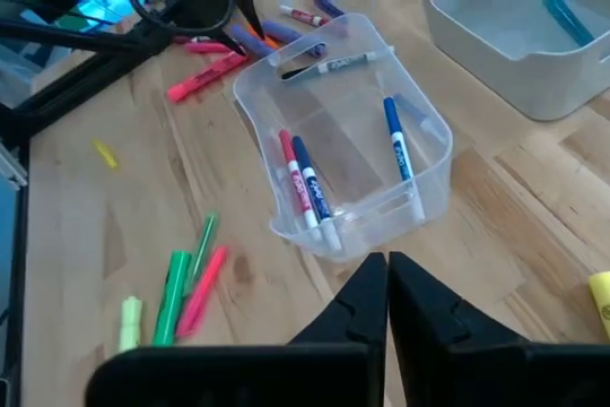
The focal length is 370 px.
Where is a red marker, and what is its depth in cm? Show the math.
Location: (224, 66)
Opposite edges: (168, 98), (240, 55)
Span in the image = √((240 − 168)² + (98 − 55)²) = 84 px
Actual span ≈ 11.2 cm
Depth = focal length × actual span / span in the image = 370 × 11.2 / 84 = 49.3 cm
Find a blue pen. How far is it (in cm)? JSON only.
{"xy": [321, 207], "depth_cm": 32.9}
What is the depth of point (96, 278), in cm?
39.2
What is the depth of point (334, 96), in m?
0.409
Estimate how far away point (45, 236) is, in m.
0.452
